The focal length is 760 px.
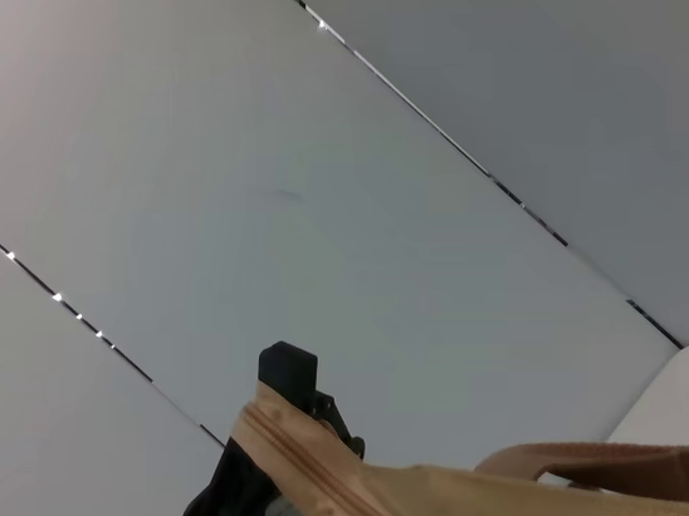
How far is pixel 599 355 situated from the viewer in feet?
2.64

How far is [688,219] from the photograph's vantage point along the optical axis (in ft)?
2.07

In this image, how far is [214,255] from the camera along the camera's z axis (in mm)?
766

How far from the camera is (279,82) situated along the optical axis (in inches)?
31.25

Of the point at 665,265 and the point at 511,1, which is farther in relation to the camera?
the point at 665,265

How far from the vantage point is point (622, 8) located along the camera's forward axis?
1.676ft

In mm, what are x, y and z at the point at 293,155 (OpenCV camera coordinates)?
(-52, -106, 788)

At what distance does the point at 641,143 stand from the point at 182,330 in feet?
1.48

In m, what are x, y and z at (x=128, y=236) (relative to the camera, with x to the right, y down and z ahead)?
(-0.212, -0.021, 0.757)

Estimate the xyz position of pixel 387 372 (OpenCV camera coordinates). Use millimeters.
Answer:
(44, 117, 775)

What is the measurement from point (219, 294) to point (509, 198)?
1.053 ft

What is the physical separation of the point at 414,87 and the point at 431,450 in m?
0.37

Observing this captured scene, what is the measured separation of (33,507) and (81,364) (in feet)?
0.45

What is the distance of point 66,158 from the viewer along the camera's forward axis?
29.86 inches

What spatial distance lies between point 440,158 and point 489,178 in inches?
2.22

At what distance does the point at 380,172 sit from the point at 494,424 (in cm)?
28.8

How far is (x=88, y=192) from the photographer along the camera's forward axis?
2.485 feet

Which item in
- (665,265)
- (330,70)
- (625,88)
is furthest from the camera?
(330,70)

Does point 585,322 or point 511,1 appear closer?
point 511,1

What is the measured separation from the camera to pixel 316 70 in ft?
2.62

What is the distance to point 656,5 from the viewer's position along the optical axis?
19.24 inches

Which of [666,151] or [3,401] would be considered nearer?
[666,151]

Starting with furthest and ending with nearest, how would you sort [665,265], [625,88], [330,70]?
[330,70], [665,265], [625,88]
